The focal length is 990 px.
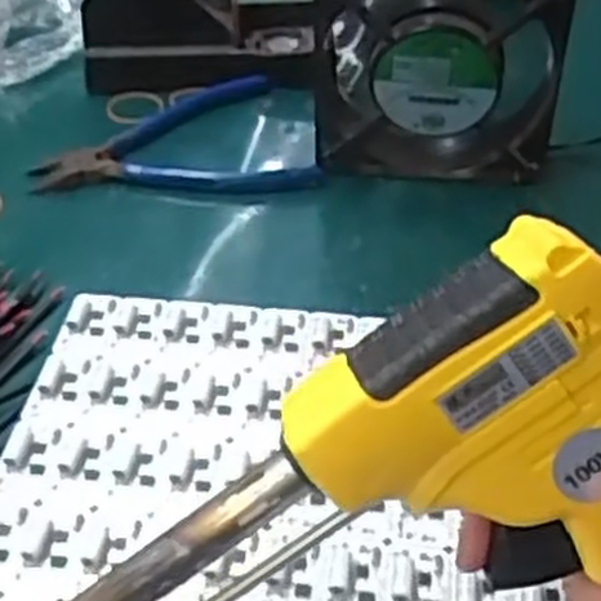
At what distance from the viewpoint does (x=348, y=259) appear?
0.486 meters

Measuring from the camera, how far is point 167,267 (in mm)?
489

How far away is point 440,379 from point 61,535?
165mm

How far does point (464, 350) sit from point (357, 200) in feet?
1.025

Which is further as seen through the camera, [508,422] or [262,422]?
[262,422]

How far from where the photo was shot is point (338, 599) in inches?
12.05

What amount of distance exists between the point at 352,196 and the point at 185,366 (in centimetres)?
17.8

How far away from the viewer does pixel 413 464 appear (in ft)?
0.734

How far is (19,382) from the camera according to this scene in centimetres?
41.6

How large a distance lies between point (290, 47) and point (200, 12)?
0.078 metres

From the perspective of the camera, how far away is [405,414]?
21.9cm

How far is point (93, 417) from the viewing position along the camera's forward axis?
36.4 cm

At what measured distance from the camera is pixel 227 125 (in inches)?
22.61

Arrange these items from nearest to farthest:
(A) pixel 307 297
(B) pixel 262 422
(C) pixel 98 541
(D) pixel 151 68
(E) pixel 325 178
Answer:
(C) pixel 98 541, (B) pixel 262 422, (A) pixel 307 297, (E) pixel 325 178, (D) pixel 151 68

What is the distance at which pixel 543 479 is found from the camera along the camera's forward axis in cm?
23.0

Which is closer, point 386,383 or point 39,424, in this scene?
point 386,383

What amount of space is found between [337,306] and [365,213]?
2.77 inches

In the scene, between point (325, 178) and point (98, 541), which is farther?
point (325, 178)

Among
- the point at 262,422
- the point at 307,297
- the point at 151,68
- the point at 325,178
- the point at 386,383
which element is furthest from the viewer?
the point at 151,68

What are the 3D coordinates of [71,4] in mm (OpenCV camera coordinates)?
(-160, -206, 686)

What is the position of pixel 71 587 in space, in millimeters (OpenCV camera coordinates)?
(-71, 89, 312)

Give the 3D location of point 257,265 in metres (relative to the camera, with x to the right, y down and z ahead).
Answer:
(-0.021, -0.018, 0.490)

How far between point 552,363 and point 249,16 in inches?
18.99
